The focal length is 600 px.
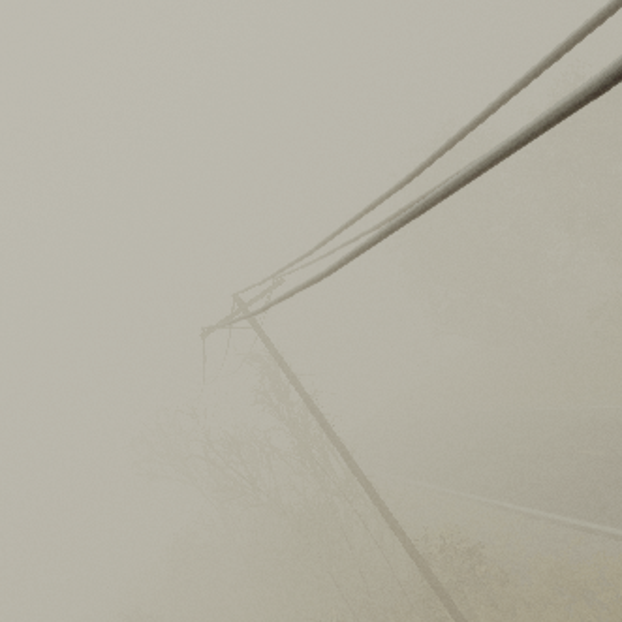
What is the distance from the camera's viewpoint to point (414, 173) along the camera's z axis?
6.12m

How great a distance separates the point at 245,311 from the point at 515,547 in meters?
13.7

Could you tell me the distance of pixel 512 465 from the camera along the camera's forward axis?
30.0m

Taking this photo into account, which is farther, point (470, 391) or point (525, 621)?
point (470, 391)

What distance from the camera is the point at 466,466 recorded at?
109 ft

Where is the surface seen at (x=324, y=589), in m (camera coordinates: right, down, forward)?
(0.30, 9.35, 22.72)

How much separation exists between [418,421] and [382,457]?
4.97m

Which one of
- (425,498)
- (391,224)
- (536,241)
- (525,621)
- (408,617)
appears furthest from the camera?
(536,241)

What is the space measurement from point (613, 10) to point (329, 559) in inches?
852

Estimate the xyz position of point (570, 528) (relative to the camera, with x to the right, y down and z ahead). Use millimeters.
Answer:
(8619, 7071, 22760)

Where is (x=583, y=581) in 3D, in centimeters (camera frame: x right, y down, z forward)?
(775, 756, 1978)

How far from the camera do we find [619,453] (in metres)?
25.0

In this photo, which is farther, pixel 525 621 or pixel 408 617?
pixel 408 617

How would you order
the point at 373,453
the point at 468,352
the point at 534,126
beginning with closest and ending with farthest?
the point at 534,126
the point at 373,453
the point at 468,352

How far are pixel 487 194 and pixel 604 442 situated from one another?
21070 mm

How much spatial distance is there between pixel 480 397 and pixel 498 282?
10.1 m

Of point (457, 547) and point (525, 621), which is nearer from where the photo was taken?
point (525, 621)

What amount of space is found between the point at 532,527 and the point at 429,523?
6667 mm
